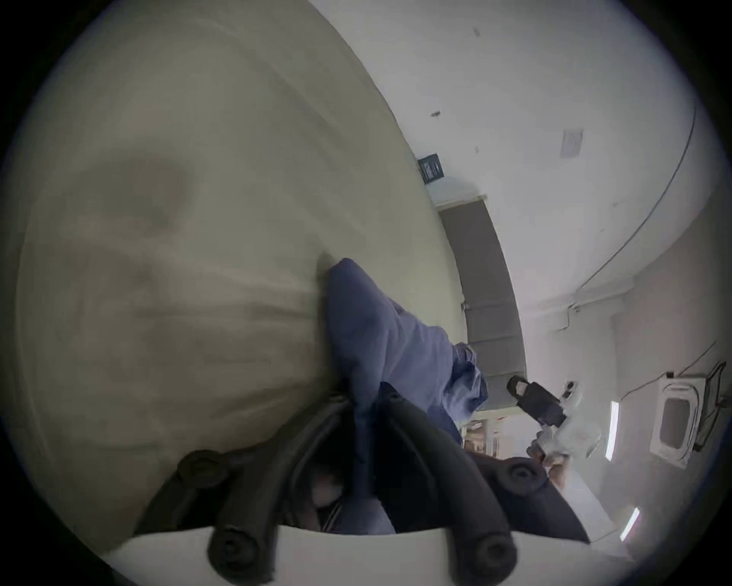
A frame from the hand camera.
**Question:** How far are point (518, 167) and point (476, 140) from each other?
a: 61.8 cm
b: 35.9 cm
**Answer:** b

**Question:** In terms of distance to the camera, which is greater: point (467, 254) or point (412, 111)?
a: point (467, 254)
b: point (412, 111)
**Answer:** a

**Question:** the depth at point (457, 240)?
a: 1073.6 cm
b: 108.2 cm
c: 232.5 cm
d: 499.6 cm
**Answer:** b

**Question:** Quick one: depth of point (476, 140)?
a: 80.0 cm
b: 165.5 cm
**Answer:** a

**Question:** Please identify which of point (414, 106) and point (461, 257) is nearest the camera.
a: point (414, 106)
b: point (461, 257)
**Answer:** a

